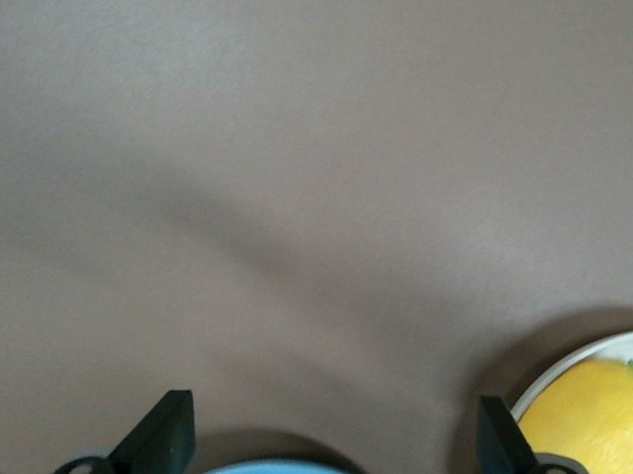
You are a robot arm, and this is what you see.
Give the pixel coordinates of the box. no box visible
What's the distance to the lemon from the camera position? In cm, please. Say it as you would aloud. twenty-four centimetres
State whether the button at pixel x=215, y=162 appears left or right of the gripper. not in frame
